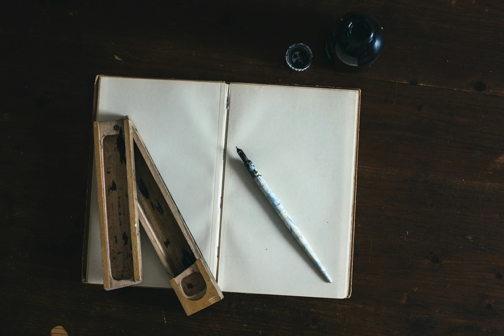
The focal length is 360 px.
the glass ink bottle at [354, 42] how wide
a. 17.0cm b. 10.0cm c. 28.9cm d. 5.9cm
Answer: d
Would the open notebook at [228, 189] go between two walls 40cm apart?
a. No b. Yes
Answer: b
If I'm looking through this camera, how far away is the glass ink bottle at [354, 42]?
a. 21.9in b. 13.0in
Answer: b
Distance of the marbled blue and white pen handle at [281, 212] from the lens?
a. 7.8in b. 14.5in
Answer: b
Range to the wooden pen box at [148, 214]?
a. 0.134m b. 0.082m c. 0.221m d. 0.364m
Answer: d
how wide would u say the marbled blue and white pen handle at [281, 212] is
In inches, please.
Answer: 0.3in
